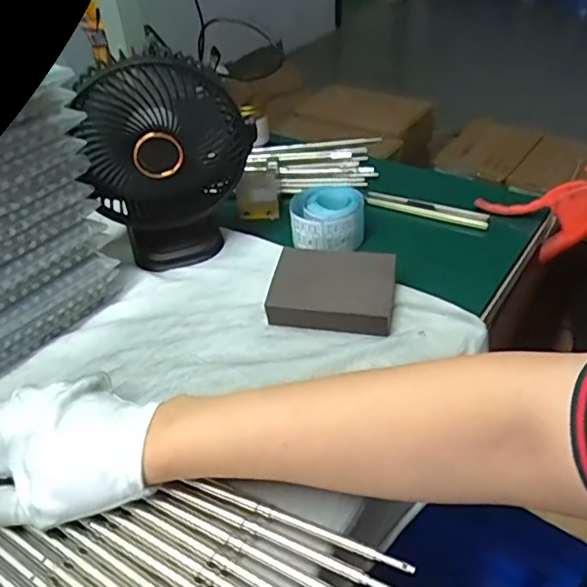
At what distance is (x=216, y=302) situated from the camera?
0.496 m

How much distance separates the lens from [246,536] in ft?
1.074

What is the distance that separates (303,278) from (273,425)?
0.181 meters

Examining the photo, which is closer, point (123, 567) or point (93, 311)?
point (123, 567)

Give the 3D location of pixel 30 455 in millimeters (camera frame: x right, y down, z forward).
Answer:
(-153, 94, 336)

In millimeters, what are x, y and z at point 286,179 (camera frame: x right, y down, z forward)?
(-8, -126, 638)

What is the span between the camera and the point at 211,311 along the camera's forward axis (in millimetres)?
489

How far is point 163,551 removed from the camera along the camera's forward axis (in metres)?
0.323

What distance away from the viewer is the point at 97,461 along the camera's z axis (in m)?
0.331

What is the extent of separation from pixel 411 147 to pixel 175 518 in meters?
1.305

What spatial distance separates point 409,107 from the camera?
1415 mm

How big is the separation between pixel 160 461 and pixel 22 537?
0.327 ft

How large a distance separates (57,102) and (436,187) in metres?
0.369

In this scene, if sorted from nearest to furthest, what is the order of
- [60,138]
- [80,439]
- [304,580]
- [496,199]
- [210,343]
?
[304,580]
[80,439]
[60,138]
[210,343]
[496,199]

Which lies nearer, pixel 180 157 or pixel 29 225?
pixel 29 225

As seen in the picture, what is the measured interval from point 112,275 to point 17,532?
0.226 metres

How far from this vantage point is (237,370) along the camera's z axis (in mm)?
431

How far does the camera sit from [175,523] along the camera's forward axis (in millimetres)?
336

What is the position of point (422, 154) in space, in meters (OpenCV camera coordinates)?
(0.337, -0.362, 1.510)

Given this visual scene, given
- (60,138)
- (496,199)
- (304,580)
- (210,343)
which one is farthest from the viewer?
(496,199)

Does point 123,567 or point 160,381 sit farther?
point 160,381

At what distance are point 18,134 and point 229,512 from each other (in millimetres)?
283

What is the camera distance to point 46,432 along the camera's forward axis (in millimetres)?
347
